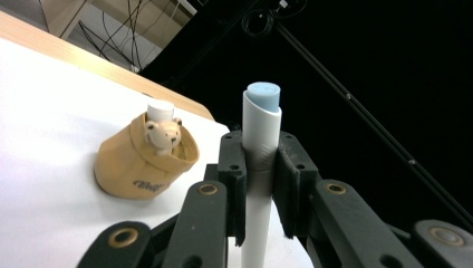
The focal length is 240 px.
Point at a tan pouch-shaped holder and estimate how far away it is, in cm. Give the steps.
Pixel: (135, 173)
Opposite edges: (122, 129), (165, 187)
Size in the image = √((165 − 122)² + (187 − 129)²) = 72 px
Actual size ≈ 7.5 cm
Distance = focal length × actual size / size in the image = 240 × 7.5 / 72 = 25.0 cm
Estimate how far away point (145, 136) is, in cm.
21.9
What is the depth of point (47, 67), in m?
0.296
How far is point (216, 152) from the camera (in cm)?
51.6
